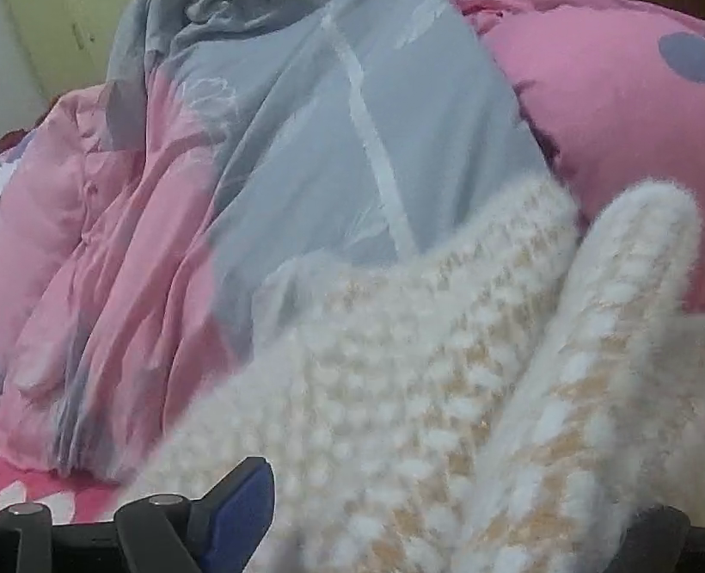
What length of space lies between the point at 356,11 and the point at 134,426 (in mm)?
387

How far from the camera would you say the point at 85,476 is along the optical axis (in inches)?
23.27

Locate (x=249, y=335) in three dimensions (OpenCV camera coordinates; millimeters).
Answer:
(-70, 33, 437)

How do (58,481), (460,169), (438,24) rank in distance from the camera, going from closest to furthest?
(460,169), (438,24), (58,481)

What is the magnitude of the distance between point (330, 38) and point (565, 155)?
242 millimetres

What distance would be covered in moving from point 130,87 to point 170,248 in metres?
0.211

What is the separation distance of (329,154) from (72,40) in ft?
7.003

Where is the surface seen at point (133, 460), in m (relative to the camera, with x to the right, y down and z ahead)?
(-0.187, 0.144, 0.512)

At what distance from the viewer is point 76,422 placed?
0.534 metres

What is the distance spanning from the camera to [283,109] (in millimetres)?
518

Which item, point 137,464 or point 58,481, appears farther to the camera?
point 58,481

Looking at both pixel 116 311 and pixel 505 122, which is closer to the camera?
pixel 505 122

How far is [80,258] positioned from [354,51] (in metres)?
0.411

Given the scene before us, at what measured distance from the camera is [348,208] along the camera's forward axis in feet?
1.316

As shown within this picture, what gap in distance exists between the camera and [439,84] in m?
0.400

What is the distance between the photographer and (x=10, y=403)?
0.692 m

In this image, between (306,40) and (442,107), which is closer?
(442,107)

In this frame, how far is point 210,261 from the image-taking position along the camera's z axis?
49.0cm

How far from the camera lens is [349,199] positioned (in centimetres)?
40.4

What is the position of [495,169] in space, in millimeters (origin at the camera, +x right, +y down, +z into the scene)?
(82, -68, 364)

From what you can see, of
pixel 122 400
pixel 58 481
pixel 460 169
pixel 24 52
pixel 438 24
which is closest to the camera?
pixel 460 169

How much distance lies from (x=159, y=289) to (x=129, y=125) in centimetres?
21.9

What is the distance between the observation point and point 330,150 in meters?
0.436
